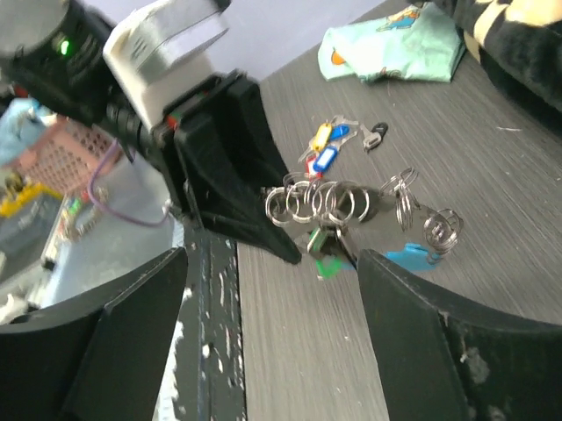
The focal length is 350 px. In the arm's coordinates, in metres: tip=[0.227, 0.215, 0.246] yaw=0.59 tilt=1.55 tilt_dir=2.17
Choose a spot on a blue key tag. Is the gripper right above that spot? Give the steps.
Blue key tag: pixel (327, 157)
Spot straight below the gripper: (391, 378)
Offset right in the image ≈ -0.030 m
Offset up in the image ≈ 0.303 m
Image right, in the arm's axes = (cos(yaw), sin(yaw)) = (cos(0.59), sin(0.59)) = (0.831, 0.556)
Image up, in the arm's axes = (-sin(yaw), cos(yaw)) = (-0.556, 0.831)
Move = offset right · image right + offset up · image up = -0.030 · (0.831, 0.556) + 0.303 · (-0.556, 0.831) = (-0.193, 0.235) m
New position = tip + move = (0.227, 0.215) + (-0.193, 0.235) = (0.034, 0.450) m
Length of the move = √((-0.193)² + 0.235²) = 0.304 m
Lined up (within 0.02 m)? 0.304 ≥ 0.02, so no
